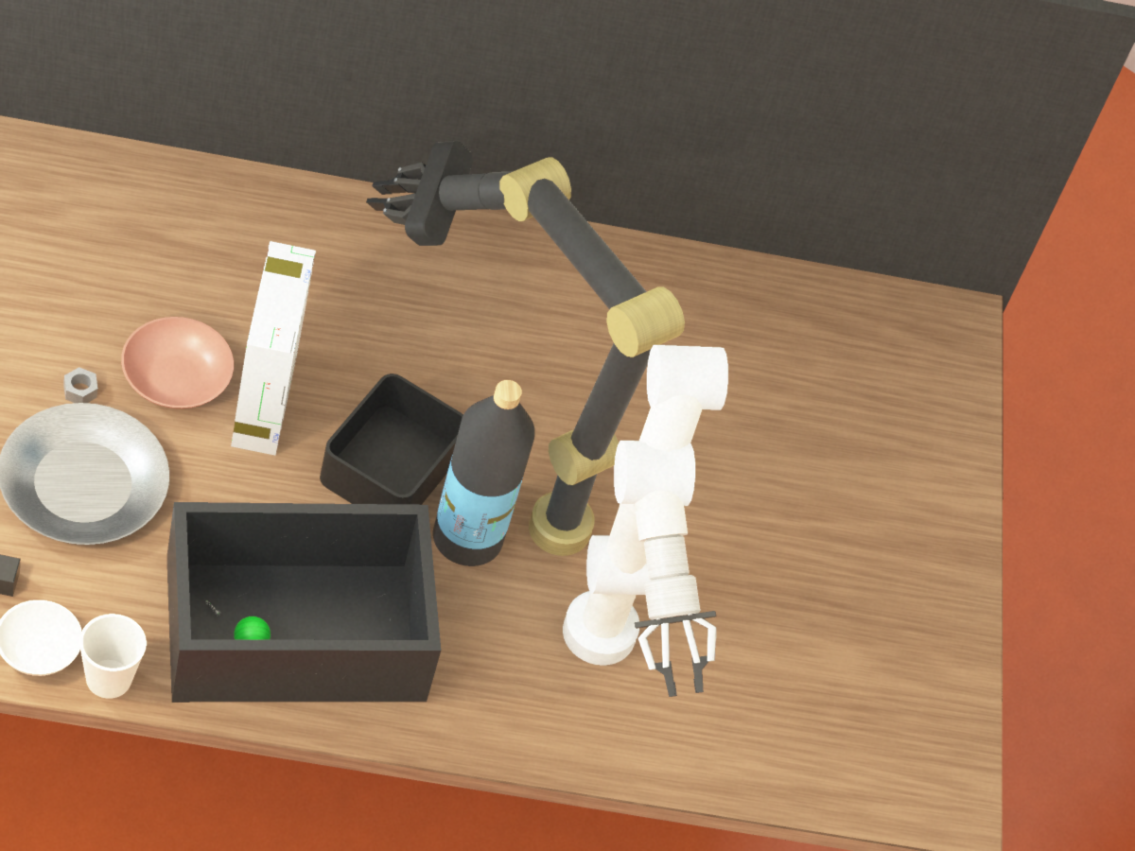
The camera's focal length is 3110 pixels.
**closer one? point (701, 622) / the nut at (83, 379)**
Point (701, 622)

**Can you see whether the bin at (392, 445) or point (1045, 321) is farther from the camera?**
Point (1045, 321)

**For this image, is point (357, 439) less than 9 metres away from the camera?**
Yep

